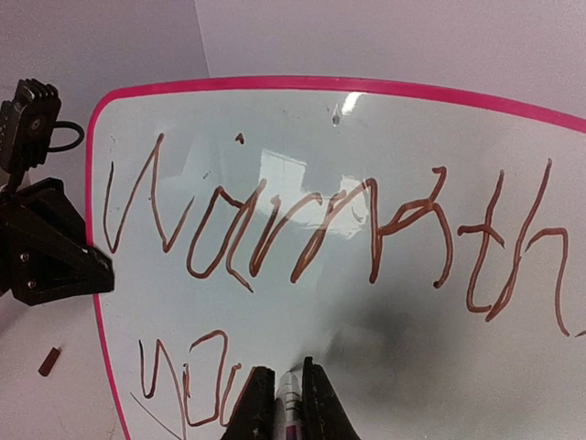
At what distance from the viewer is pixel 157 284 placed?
0.158 meters

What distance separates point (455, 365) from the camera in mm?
116

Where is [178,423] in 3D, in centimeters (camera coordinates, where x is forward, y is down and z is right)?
(17.6, 13.8, -7.4)

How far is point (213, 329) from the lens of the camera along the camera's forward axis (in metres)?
0.151

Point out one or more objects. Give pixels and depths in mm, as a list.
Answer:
- marker (288, 408): 74 mm

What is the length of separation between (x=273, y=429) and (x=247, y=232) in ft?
0.276

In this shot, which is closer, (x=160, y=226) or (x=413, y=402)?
(x=413, y=402)

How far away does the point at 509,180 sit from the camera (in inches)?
3.93

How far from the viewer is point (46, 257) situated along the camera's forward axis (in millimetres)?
164

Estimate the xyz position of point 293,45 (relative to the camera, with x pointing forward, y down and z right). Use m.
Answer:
(0.471, -0.292, 0.012)

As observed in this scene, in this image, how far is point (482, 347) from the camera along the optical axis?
111mm

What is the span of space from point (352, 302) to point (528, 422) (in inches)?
4.70

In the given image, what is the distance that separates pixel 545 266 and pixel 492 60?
1.085 feet

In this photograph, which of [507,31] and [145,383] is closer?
[145,383]

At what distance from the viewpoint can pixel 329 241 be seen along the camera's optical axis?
0.126 meters

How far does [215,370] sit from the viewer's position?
156 mm

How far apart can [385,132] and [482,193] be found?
0.045 m

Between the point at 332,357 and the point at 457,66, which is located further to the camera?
the point at 457,66
